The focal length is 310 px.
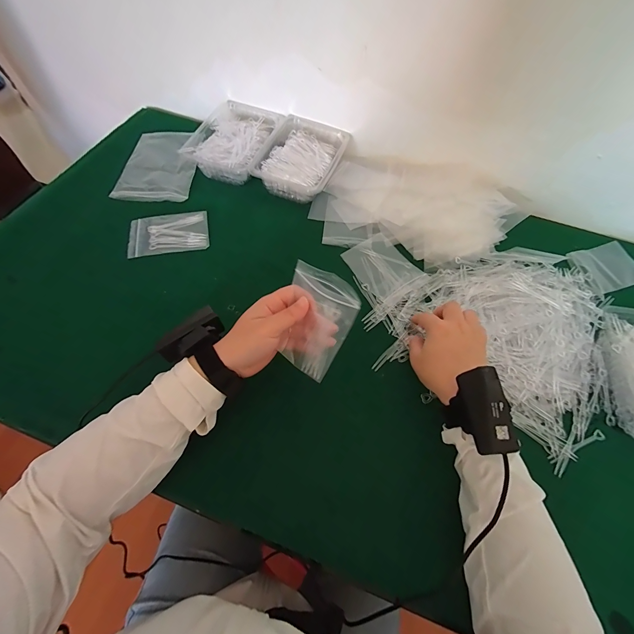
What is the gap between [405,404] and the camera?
0.471 m

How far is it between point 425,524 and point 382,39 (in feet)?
2.290

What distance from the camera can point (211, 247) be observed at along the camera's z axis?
0.487m

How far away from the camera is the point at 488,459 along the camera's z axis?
28.4 centimetres

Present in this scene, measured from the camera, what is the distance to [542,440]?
366 millimetres

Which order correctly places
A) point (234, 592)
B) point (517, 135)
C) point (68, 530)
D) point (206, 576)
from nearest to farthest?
point (68, 530) < point (234, 592) < point (206, 576) < point (517, 135)

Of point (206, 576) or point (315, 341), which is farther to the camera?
point (206, 576)

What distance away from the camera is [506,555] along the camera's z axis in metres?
0.259

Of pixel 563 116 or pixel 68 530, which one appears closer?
pixel 68 530

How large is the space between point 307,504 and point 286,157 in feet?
1.850

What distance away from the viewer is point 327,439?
494mm

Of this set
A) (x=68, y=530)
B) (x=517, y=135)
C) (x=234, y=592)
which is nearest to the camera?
(x=68, y=530)

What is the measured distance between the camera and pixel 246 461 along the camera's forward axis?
485 mm

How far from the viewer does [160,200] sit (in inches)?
20.52

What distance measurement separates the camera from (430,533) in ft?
1.238

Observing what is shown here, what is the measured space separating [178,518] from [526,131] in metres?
0.864

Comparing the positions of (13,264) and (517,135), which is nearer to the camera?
(13,264)

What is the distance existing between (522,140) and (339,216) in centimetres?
33.5

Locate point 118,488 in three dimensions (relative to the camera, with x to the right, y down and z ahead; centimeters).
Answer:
(-18.8, 16.2, 29.2)

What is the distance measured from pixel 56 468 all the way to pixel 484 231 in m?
0.580

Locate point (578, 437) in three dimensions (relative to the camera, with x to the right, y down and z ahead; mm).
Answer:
(314, 144, 369)

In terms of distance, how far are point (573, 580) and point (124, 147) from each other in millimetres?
852

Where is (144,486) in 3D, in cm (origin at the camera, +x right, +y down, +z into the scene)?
(-17.4, 17.1, 30.9)
